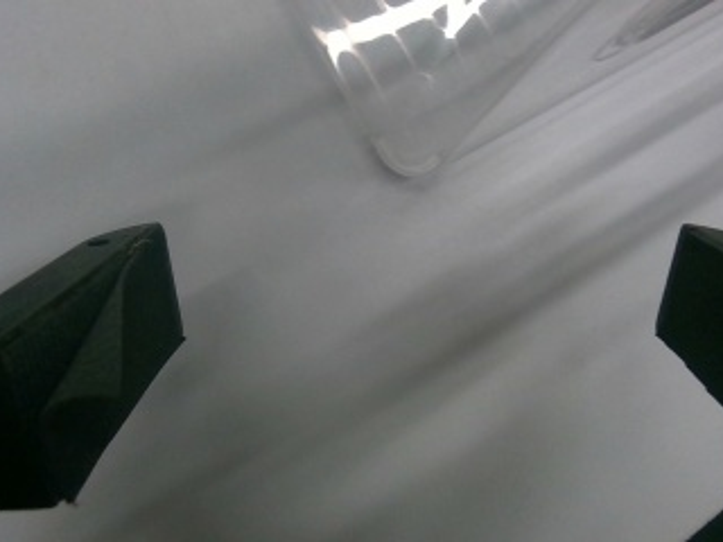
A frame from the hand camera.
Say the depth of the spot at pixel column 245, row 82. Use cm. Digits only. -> 10.8
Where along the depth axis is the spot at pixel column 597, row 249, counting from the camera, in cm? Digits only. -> 11.7
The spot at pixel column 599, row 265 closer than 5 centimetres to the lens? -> No
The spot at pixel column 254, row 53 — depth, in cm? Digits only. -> 10.9
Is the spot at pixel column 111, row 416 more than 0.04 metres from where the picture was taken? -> Yes
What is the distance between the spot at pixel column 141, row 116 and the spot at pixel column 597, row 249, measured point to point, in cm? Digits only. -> 10.8
